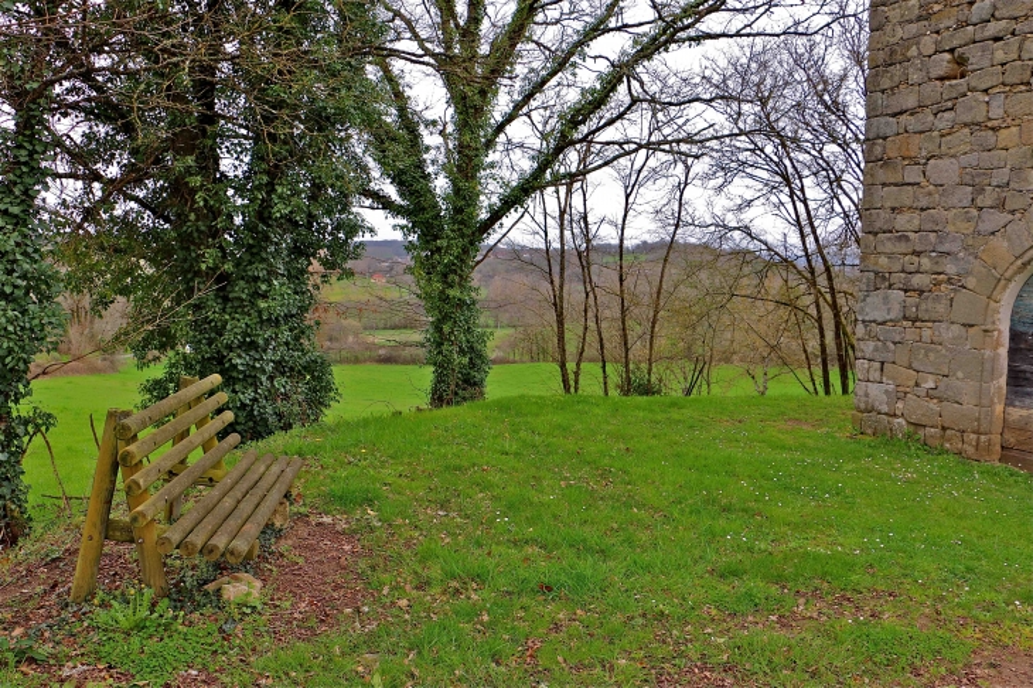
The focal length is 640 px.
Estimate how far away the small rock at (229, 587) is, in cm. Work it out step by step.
Edges: (206, 590), (262, 584)
Real span ≈ 35.2 cm
Apparent span = √((262 - 206)² + (590 - 584)²) = 56 px
Distance = focal length × real span / apparent span = 640 × 35.2 / 56 = 402.3 cm
